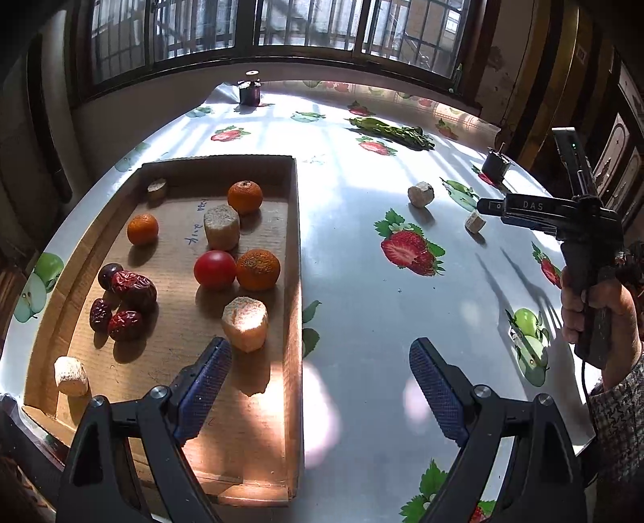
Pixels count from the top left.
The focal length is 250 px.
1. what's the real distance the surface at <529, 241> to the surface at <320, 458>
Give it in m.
0.419 m
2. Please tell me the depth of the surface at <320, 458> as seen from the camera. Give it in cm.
11.7 cm
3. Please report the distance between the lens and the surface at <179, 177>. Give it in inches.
9.8 in
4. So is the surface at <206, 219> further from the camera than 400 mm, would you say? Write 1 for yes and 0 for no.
0
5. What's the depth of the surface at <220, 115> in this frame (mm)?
461 mm
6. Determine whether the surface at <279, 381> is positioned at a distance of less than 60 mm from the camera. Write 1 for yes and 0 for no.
0
